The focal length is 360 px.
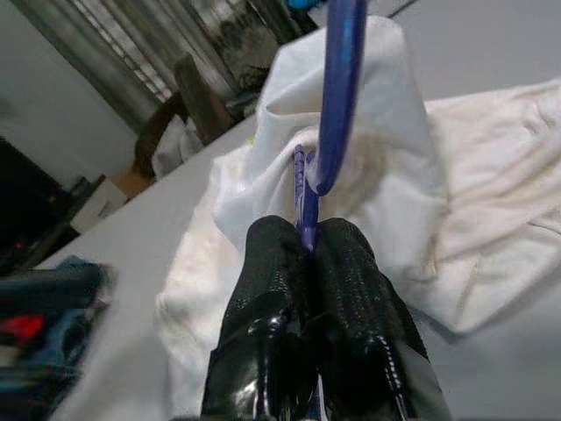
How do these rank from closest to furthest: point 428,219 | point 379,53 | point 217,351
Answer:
point 217,351, point 379,53, point 428,219

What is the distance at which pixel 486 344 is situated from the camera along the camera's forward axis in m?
0.19

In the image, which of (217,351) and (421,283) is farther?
(421,283)

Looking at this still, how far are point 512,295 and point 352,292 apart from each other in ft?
0.56

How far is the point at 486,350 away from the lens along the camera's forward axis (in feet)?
0.61

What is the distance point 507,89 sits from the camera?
0.31 meters

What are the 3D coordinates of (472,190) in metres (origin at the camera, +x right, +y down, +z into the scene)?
(0.132, -0.013, 0.240)

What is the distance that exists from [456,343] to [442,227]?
7.3 centimetres

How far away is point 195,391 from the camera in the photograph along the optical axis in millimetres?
296

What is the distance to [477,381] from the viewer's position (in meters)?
0.18

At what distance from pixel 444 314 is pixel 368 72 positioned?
0.14m

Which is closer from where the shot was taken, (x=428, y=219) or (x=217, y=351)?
(x=217, y=351)

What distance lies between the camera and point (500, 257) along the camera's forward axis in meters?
0.20

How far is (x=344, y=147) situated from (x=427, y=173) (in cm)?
16.8

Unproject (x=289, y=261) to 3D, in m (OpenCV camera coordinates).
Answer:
(0.002, 0.011, 0.073)

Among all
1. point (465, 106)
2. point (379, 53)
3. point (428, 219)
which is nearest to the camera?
point (379, 53)

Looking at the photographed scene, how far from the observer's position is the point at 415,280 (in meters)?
0.22

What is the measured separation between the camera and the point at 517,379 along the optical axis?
0.557 ft

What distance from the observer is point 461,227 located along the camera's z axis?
22.7 cm

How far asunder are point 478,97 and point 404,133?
7.10 inches

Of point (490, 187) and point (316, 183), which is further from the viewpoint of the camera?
point (490, 187)

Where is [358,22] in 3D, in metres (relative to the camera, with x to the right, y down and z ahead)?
(0.013, -0.030, 0.056)

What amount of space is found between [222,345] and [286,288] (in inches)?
0.58
